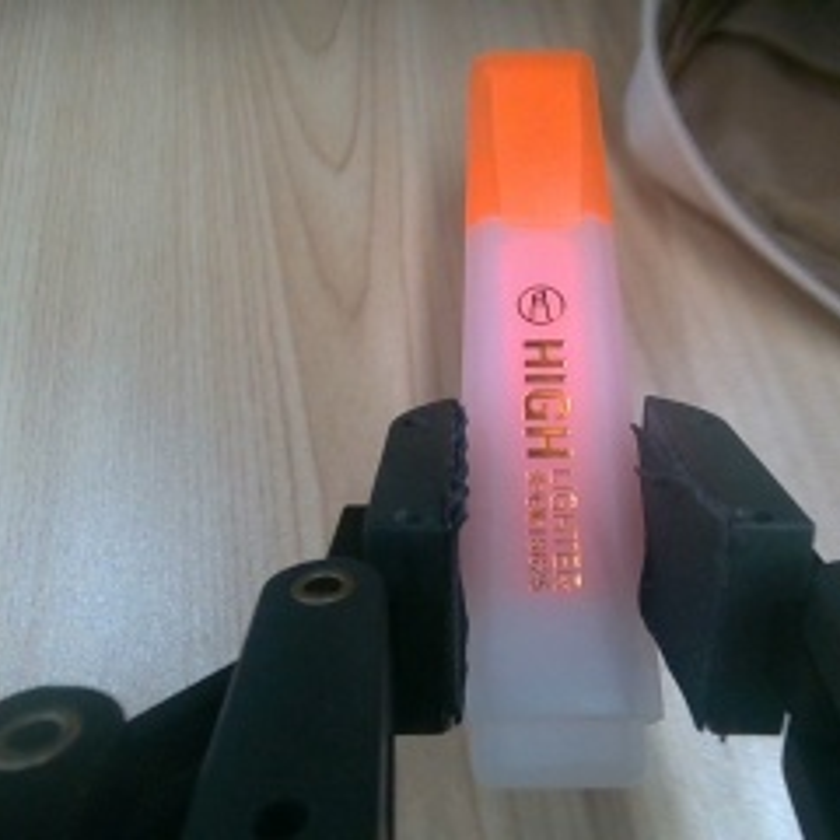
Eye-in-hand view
**From this photo, how wide is the highlighter?**
2.0 centimetres

